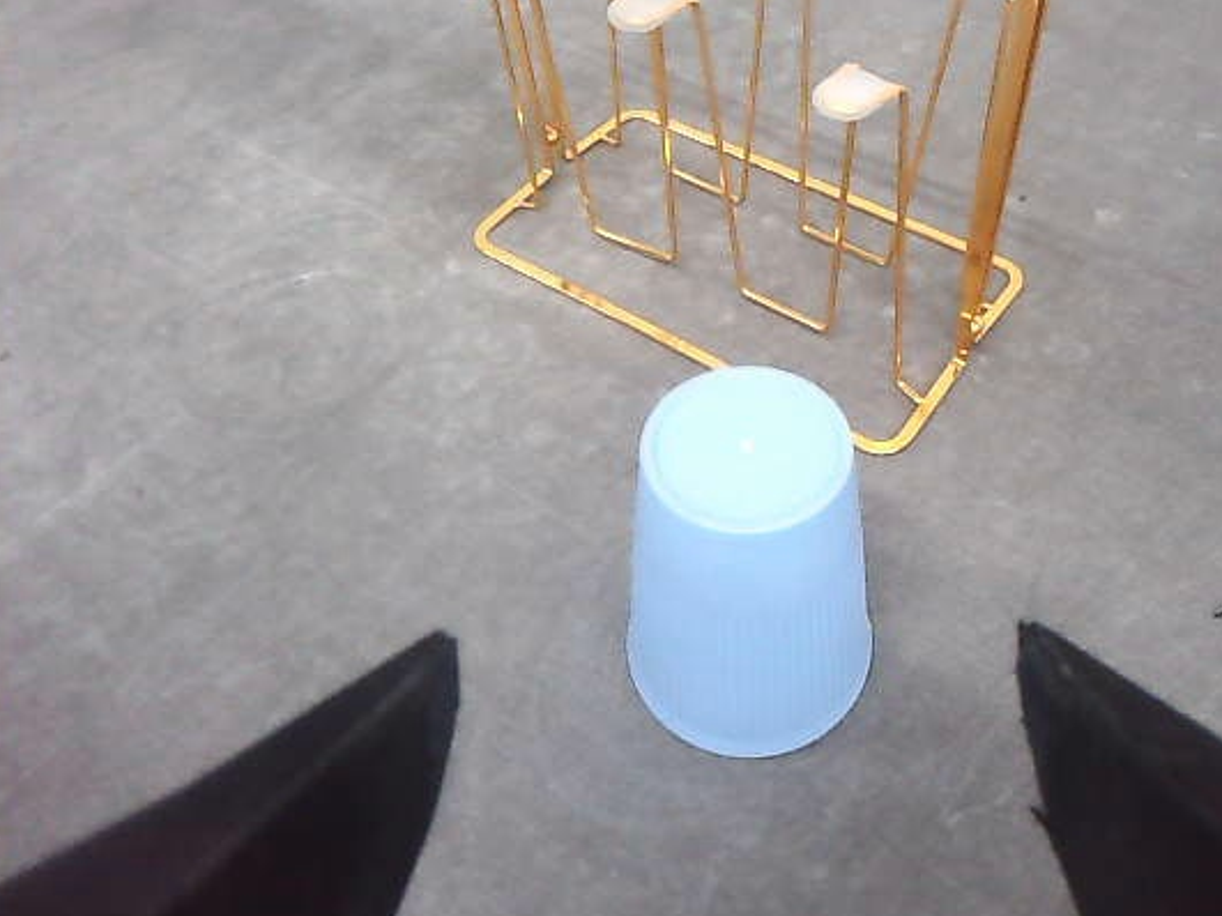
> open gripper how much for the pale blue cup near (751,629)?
Around 2.5 inches.
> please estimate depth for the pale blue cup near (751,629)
Around 11.1 inches.
